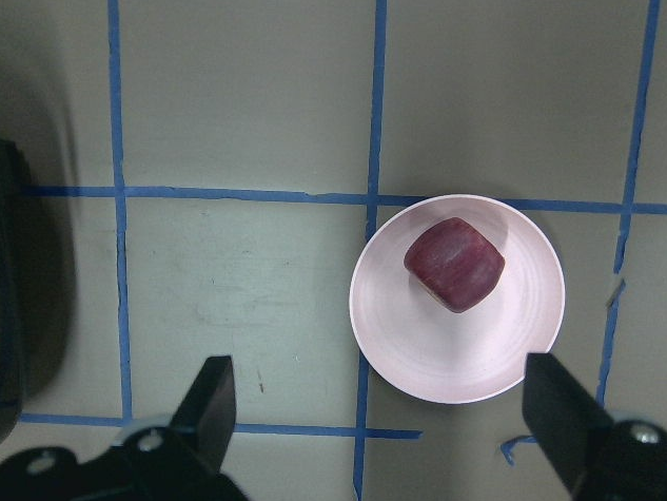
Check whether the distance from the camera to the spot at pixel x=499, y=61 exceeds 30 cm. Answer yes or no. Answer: yes
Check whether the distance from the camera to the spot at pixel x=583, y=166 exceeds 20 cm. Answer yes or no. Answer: yes
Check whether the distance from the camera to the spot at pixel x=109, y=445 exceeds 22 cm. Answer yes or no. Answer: yes
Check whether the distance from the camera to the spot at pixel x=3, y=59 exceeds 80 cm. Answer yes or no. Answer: no
